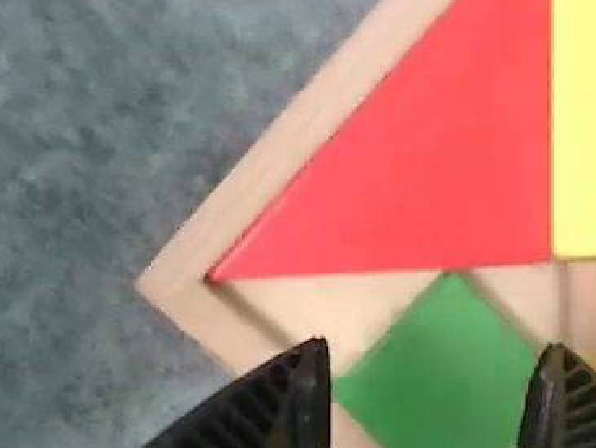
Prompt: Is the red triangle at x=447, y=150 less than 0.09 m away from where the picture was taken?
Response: No

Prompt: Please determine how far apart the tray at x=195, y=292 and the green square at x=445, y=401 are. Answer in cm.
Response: Around 5.6 cm.

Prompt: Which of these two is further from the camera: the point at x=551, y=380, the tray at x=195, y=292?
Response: Probably the tray at x=195, y=292.

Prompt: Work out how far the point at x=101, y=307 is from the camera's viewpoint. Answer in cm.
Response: Roughly 16.2 cm.

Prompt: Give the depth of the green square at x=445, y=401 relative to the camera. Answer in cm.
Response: I'd say 15.0 cm.

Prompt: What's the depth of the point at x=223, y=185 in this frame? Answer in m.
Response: It's roughly 0.148 m from the lens.

